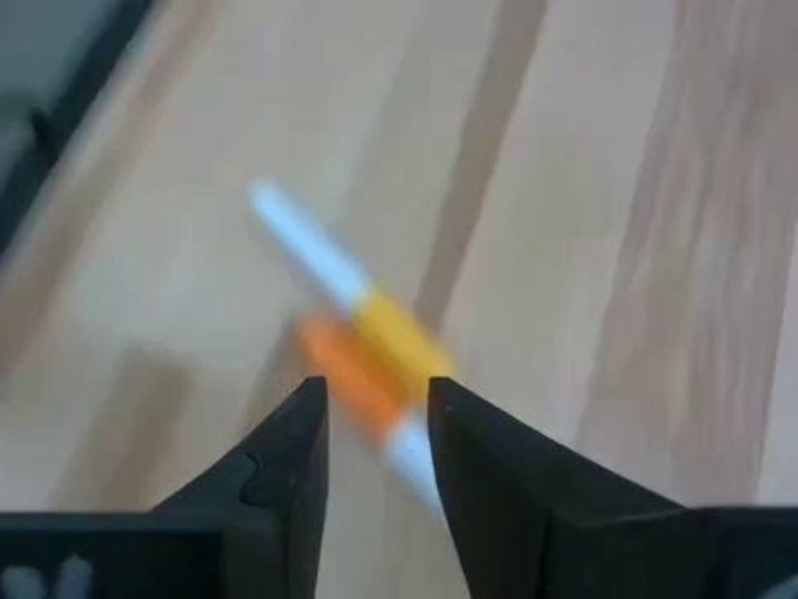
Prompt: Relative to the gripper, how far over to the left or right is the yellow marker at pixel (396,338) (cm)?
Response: 0.9 centimetres to the right.

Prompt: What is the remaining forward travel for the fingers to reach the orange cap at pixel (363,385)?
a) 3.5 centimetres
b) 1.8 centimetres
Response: a

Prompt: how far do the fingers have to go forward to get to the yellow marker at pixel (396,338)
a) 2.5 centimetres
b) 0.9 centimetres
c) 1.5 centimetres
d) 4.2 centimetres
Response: d

